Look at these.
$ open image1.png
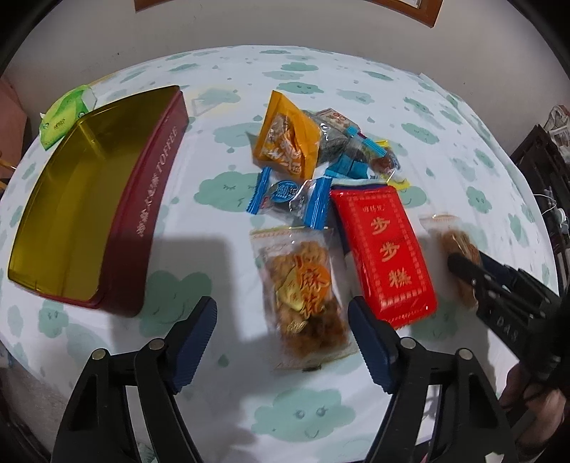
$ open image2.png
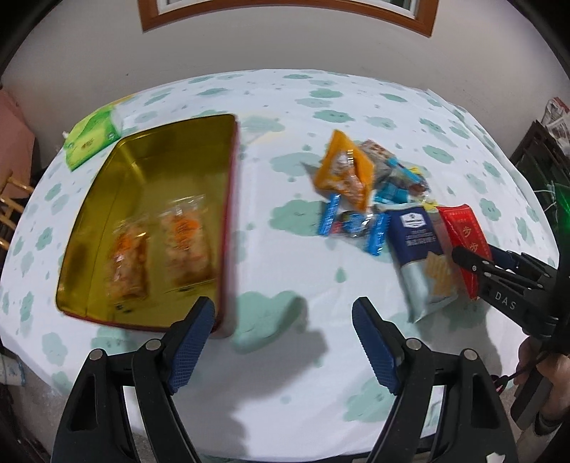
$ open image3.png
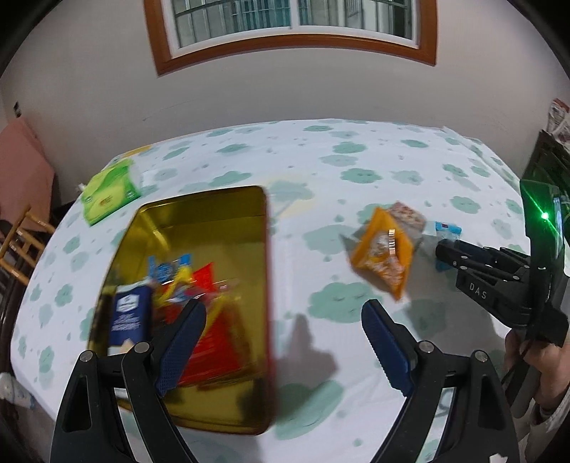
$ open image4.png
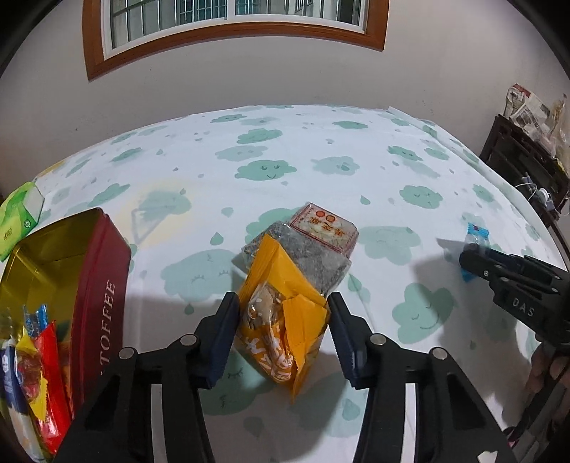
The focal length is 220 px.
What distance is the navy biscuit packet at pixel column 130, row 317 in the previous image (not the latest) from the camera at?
156 mm
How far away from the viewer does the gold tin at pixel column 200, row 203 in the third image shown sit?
252 mm
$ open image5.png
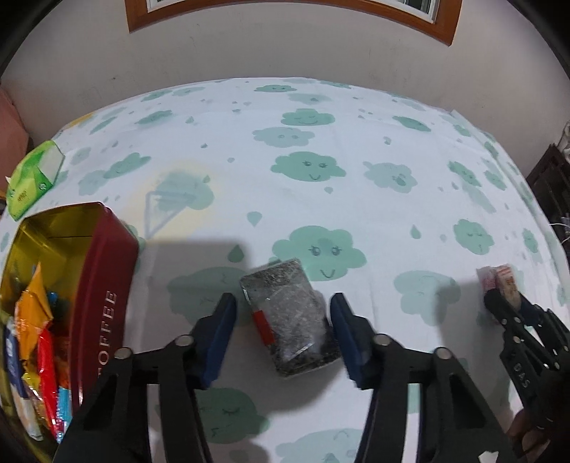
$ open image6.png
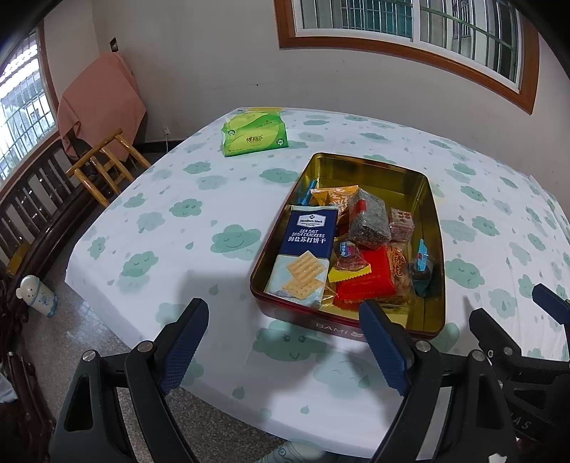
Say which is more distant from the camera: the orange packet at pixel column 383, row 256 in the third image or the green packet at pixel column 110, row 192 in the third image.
the green packet
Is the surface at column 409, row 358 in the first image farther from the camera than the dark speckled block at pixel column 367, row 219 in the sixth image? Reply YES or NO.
NO
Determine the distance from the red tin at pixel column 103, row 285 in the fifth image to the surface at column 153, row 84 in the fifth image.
1209 mm
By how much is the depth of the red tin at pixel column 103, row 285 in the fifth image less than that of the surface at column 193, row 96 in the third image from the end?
715 mm
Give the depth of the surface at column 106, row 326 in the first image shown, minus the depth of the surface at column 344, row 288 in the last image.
-76 mm
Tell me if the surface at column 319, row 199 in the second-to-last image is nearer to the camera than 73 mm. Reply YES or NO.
NO
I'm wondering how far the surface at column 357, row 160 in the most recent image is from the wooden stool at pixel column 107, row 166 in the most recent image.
1142 mm
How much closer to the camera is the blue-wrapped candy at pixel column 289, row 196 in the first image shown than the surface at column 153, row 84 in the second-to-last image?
610 mm
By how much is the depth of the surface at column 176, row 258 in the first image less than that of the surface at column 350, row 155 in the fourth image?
124 mm
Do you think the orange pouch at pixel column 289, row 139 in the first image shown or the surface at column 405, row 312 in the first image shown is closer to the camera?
the surface at column 405, row 312 in the first image shown
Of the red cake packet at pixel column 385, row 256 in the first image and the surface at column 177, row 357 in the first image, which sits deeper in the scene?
the red cake packet at pixel column 385, row 256 in the first image
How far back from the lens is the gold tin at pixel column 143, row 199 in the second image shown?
224 mm
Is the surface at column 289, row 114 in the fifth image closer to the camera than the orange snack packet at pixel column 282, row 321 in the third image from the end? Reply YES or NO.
NO
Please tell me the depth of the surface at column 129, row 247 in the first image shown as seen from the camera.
121 mm
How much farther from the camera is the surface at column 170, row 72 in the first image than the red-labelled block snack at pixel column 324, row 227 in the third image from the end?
144 mm
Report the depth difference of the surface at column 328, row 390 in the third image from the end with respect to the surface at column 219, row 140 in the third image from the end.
-189 mm
